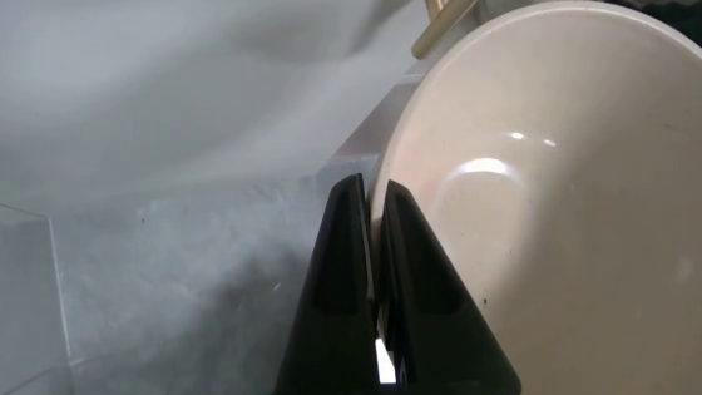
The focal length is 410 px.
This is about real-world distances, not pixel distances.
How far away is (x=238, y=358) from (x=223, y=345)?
3.5cm

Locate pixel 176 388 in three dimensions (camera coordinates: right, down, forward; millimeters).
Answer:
(-295, 322, 671)

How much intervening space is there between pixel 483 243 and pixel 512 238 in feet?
0.04

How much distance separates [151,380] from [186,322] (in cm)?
11.0

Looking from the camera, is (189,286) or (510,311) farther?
(189,286)

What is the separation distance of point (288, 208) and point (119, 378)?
0.40 metres

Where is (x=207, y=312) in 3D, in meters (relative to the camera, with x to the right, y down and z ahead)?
(-0.247, 0.198, 0.691)

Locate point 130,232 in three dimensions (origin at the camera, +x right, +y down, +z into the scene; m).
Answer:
(-0.360, 0.057, 0.657)

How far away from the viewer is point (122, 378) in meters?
0.66

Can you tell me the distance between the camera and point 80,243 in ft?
2.08

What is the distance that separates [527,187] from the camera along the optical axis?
17.3 cm

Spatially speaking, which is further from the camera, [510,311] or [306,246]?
[306,246]

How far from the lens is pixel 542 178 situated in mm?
172

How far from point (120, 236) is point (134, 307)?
121 millimetres

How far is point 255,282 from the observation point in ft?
2.34

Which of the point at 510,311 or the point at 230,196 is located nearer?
the point at 510,311

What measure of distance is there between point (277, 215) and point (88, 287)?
1.072 ft

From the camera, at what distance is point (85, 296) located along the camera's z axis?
64.0 centimetres

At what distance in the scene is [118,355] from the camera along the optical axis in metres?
0.65

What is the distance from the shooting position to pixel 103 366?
64.5 cm

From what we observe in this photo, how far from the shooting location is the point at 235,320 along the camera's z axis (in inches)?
27.50
